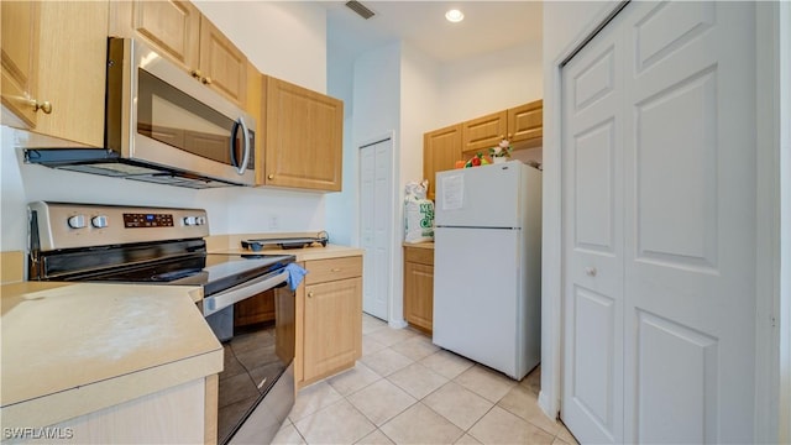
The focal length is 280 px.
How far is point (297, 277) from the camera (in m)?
1.419
